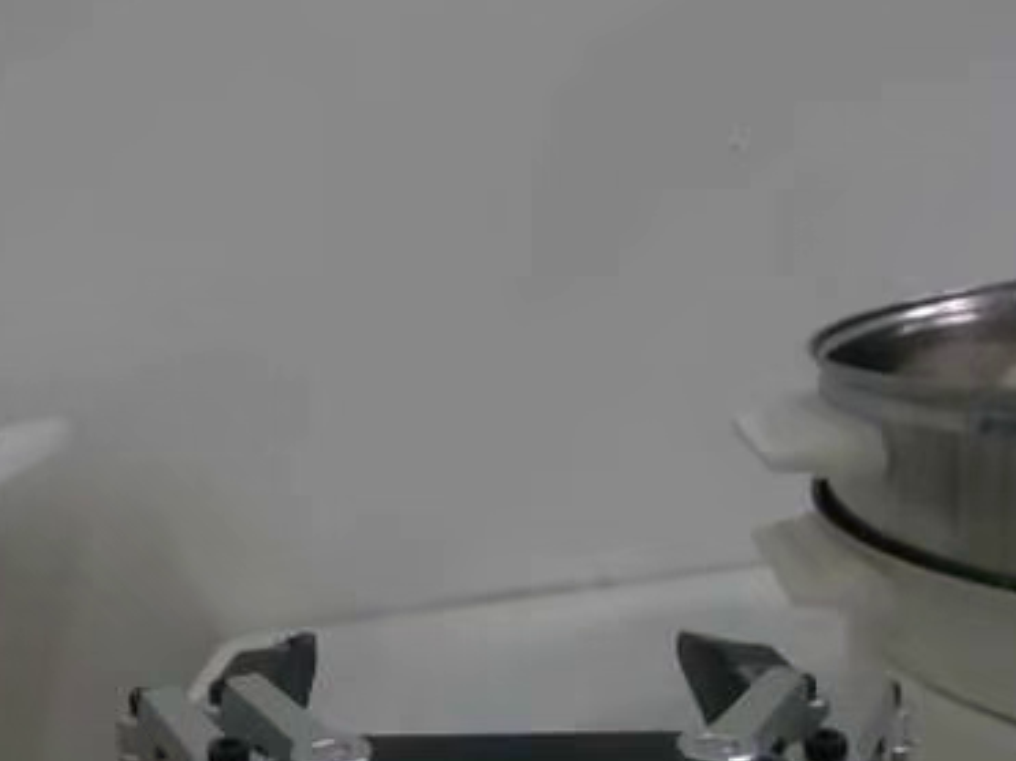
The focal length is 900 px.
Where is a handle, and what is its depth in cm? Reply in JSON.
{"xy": [806, 439], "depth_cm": 36.5}
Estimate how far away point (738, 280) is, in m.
0.671
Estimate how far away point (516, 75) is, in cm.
64.5
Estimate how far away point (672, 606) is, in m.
0.682
